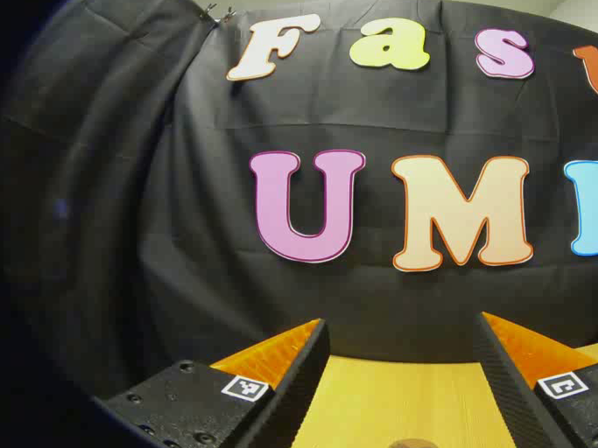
Input: i need the depth for point (429,98)
Tell me briefly.
Output: Approximately 652 millimetres.
Input: i need the depth for point (397,135)
Tell me briefly.
Output: Approximately 687 millimetres.
Input: i need the depth for point (377,182)
Tell me briefly.
Output: Approximately 683 millimetres.
